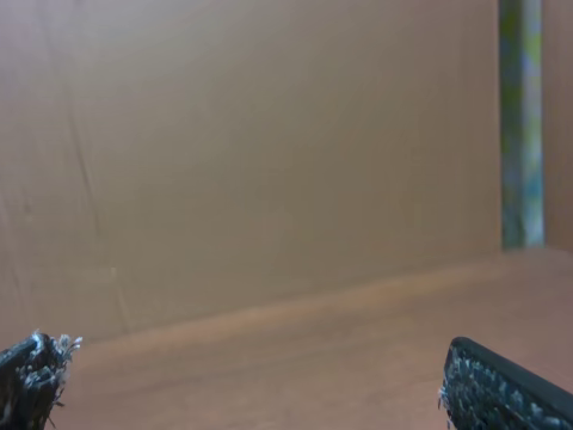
Relative to pixel column 153, row 404, how far back does pixel column 296, row 246 sit? Give it in m. Roughly 0.202 meters.
Tell me the distance from the viewpoint to pixel column 394, row 180. Give it in m. Roughly 0.655 meters.
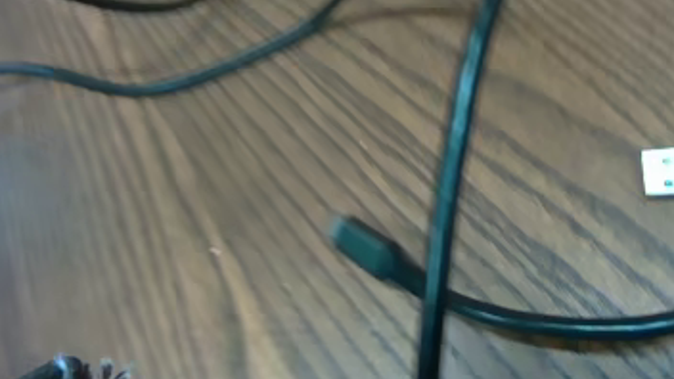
Tell me the distance from the viewpoint to pixel column 351, row 205. Give it in m. Roughly 0.198 meters.
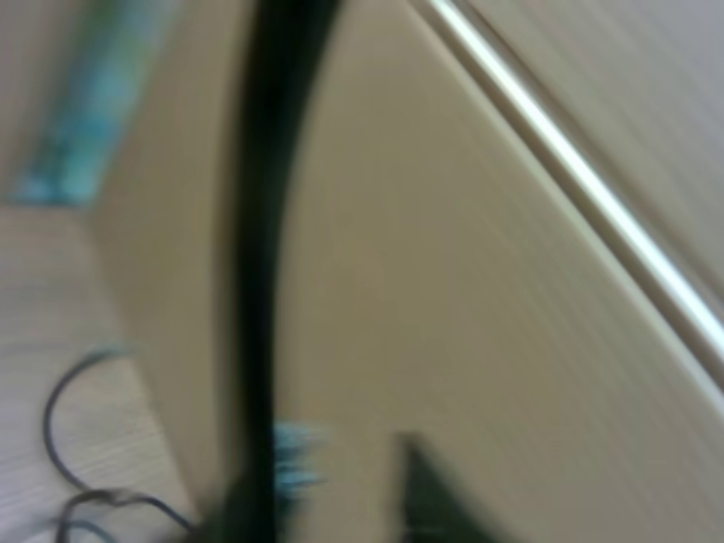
Tell me the distance from the viewpoint to pixel column 622, row 509. Give it in m. Roughly 0.228 meters.
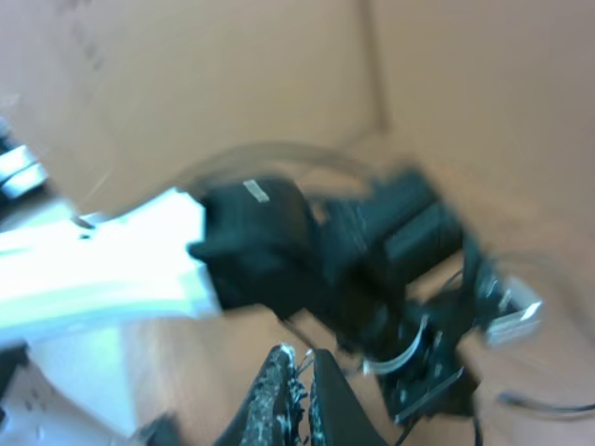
Tell me the distance from the viewpoint to pixel column 508, row 61. Give it in m. Roughly 0.655 meters.
